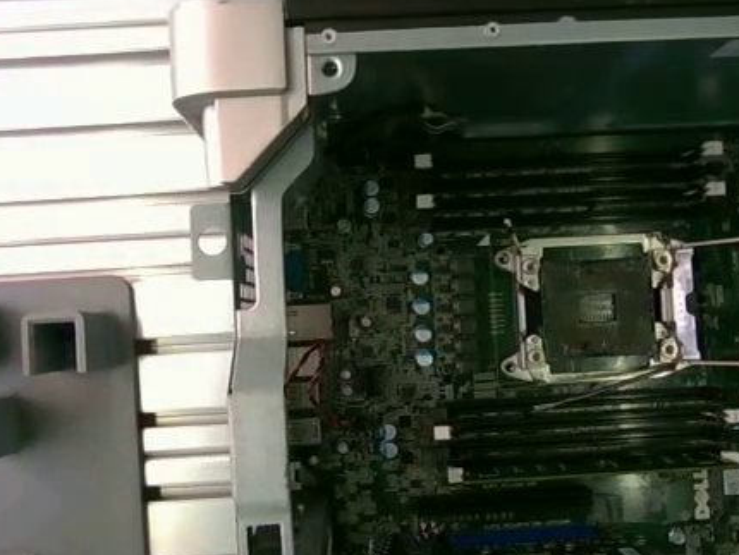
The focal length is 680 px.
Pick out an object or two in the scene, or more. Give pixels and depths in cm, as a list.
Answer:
- socket [598,299]: 35.3 cm

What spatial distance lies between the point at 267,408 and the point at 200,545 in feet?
0.667

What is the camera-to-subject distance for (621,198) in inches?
14.02

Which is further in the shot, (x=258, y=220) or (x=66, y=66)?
(x=66, y=66)

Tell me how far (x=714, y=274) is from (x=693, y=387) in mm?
61

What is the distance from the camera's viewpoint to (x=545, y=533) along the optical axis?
34.2 cm

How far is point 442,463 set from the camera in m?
0.347

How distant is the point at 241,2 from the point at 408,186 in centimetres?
16.2

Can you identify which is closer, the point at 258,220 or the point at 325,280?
the point at 258,220

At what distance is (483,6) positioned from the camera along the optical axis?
0.207m

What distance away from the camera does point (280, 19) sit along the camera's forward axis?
205 mm

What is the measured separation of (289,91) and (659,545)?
297 mm

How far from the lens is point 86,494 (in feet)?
1.174

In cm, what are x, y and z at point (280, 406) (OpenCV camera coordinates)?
(-2.6, 3.8, 19.9)

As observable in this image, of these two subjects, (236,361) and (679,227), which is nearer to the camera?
(236,361)

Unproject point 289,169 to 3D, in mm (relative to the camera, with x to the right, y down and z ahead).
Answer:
(-26, -35, 219)

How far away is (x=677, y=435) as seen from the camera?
34.6 cm

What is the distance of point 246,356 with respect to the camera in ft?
0.683
